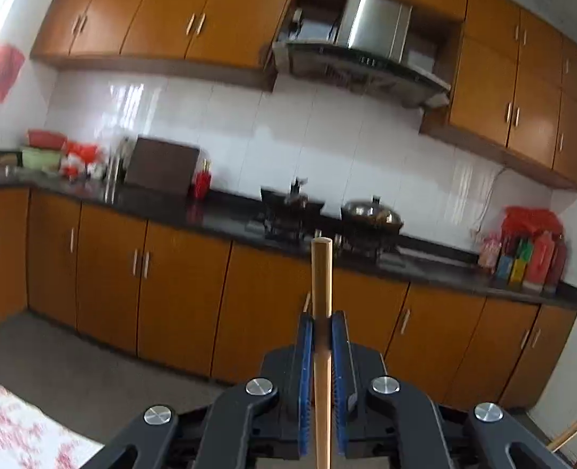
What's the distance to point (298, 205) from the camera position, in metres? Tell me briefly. The z-distance from the camera to point (298, 205) is 1.412 m.
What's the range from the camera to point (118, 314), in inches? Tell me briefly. From the viewpoint of this photo, point (118, 314) is 53.6 in away.
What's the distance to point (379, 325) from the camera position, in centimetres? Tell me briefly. The camera is separated from point (379, 325) by 133.1 cm.
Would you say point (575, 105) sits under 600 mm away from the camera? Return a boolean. false
